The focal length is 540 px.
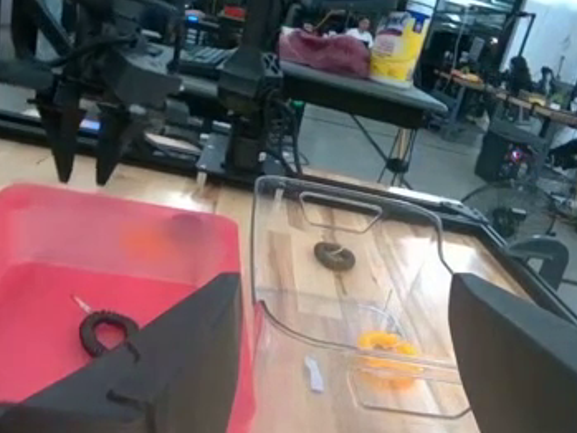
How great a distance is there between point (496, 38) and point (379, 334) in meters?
5.07

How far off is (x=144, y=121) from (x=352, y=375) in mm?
302

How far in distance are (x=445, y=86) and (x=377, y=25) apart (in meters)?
4.07

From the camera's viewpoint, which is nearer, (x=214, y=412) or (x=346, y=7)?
(x=214, y=412)

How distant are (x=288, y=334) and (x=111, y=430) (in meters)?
0.41

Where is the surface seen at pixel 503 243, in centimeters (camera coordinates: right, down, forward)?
(29.8, 3.8, 73.1)

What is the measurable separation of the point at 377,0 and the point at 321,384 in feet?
2.98

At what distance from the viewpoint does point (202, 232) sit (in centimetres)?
46.6

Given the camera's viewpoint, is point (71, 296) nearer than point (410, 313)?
Yes

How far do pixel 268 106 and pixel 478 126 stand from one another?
15.323 feet

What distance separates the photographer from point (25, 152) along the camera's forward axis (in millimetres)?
688

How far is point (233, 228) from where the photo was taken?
0.45 metres

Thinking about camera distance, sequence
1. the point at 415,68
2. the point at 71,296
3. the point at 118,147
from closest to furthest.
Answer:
the point at 71,296 → the point at 118,147 → the point at 415,68

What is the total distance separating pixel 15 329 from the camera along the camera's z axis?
1.218 ft

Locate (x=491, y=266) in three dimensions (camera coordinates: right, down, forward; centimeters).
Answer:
(26.9, 6.6, 69.9)

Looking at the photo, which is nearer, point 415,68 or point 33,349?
point 33,349

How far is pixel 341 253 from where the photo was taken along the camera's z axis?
24.30 inches

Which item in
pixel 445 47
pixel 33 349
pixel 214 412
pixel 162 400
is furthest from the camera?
pixel 445 47

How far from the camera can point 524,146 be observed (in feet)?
13.86

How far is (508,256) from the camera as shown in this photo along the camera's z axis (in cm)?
70.5

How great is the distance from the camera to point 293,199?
76.7 cm

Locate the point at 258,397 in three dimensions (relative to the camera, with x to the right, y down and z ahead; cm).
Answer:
(-2.0, 12.3, 36.5)

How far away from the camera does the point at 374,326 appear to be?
0.49 m
